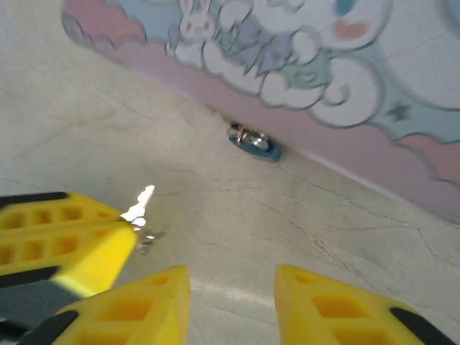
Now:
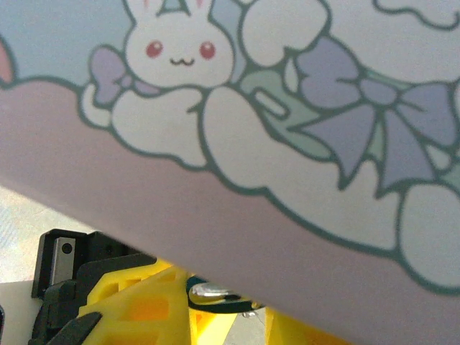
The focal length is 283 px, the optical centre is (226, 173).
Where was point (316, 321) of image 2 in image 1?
moved
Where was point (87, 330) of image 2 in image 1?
moved
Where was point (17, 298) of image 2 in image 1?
out of view
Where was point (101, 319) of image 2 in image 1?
moved
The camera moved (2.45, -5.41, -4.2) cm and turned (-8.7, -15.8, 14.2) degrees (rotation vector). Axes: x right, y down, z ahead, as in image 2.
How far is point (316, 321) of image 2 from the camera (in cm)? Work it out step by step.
Match in image 1: it moved, so can't triangulate
Estimated depth ≈ 4.9 cm
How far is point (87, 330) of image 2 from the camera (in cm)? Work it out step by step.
Match in image 1: it moved, so can't triangulate
Estimated depth ≈ 5.7 cm
